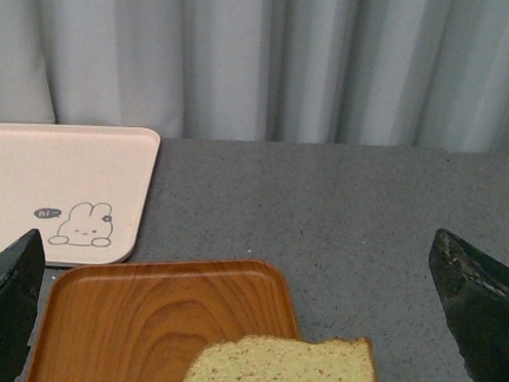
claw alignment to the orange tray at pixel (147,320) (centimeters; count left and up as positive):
(4.6, -28.3)
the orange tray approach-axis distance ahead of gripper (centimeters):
20.4
